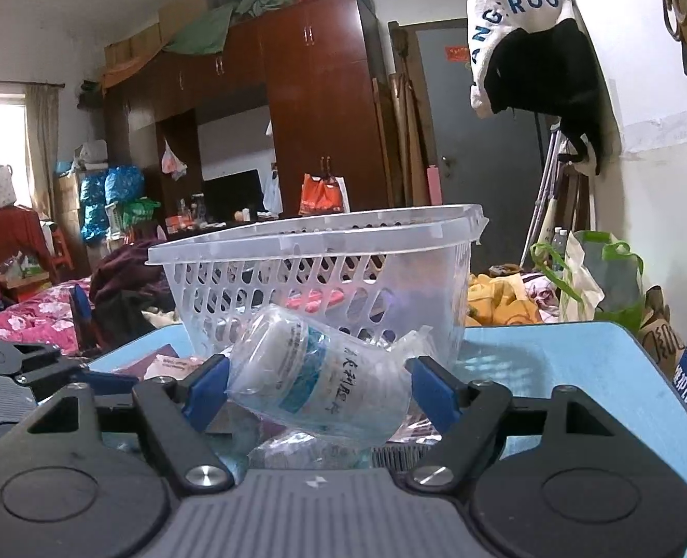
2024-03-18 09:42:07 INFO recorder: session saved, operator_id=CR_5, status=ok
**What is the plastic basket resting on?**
It is on a light blue tabletop.

**distance camera the surface at (524, 380)
No need to be exact.**
0.3 metres

**What's the camera depth reading for the surface at (408, 73)? No need to be exact.**
2.7 metres

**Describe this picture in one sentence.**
A black gripper with blue pads holds a clear plastic-wrapped roll with Chinese writing in front of a white plastic basket, in a cluttered room with tall dark wooden cabinets.

**Could you estimate how far the surface at (9, 227) is from the camera? No need to be exact.**
2.2 metres

**Which sits closer to the camera, the surface at (211, 178) or the basket @ (317, 247), in this frame?**
the basket @ (317, 247)

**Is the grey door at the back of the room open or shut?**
The grey door looks shut.

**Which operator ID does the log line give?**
CR_5

